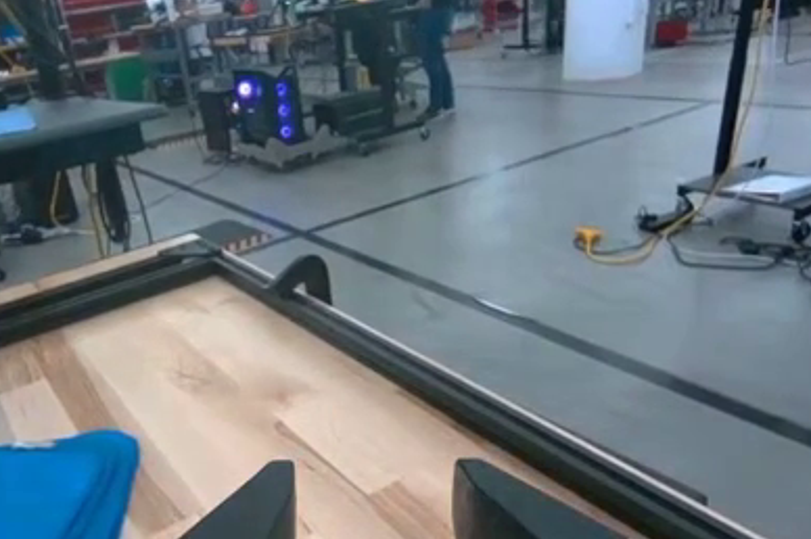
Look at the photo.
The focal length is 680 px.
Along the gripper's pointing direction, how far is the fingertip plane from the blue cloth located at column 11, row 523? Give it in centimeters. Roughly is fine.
27

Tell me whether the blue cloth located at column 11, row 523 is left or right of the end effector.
left

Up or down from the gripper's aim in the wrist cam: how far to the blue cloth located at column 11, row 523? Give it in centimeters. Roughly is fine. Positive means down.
19

